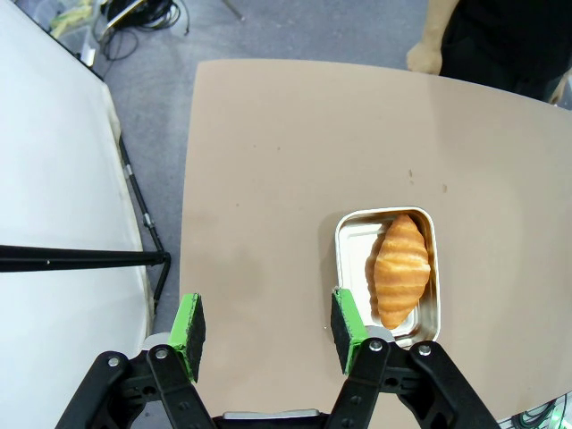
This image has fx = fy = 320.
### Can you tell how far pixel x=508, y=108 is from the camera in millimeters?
445

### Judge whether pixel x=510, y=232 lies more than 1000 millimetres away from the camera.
Nope.

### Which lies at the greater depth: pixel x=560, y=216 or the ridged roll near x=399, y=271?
pixel x=560, y=216

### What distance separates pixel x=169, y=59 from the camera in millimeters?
1466

